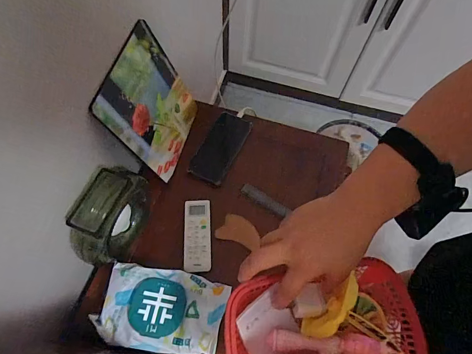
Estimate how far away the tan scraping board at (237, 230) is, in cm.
63.6
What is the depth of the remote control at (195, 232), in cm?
62.1
